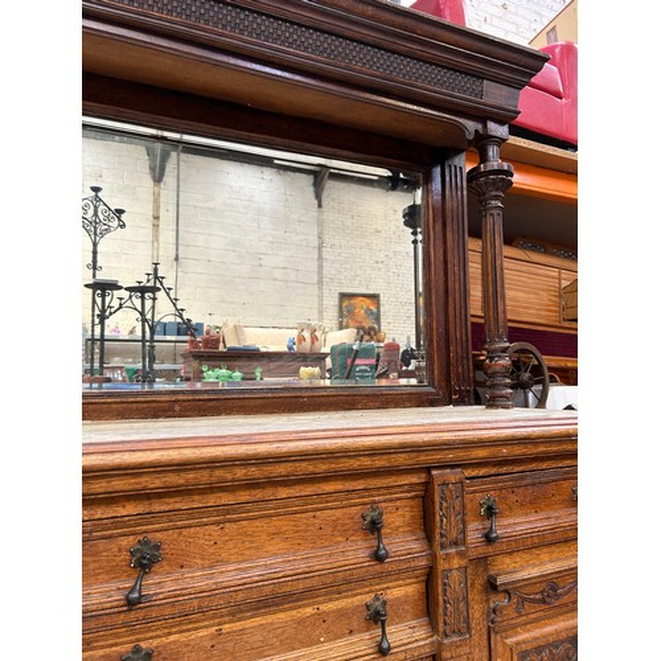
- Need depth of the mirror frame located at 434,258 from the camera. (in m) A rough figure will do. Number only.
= 1.6
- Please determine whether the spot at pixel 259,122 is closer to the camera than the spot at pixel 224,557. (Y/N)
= N
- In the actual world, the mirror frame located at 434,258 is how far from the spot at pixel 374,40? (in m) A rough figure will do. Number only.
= 0.5
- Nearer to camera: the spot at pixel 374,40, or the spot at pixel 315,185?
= spot at pixel 374,40
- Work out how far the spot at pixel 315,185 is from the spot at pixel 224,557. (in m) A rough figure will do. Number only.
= 0.8
